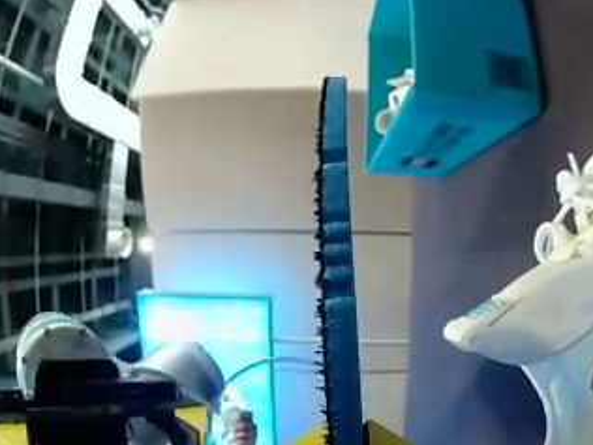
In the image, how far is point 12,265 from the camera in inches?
180.01

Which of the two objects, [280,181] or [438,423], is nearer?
[438,423]

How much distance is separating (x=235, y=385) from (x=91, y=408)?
1.653 meters

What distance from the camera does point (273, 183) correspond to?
6.174 feet

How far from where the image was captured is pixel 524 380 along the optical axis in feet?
1.138

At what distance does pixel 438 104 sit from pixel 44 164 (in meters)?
6.221

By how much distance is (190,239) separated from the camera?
2008 mm

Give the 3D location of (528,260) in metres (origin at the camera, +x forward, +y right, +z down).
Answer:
(0.369, 0.246, 0.034)

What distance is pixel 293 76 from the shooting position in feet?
5.504

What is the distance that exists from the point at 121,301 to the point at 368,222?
6.505 meters

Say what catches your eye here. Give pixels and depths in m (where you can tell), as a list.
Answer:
- teal shoebox (447, 40): 0.346 m
- insole (334, 286)

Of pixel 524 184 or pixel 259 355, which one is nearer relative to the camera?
pixel 524 184

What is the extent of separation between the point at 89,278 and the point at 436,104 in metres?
7.339

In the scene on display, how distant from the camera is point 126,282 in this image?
708.0cm

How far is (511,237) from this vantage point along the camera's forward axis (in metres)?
0.410

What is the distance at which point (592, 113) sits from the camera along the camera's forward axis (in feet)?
0.845

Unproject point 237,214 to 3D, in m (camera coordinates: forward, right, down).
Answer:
(1.956, -0.294, -0.041)

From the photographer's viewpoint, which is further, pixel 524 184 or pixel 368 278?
pixel 368 278
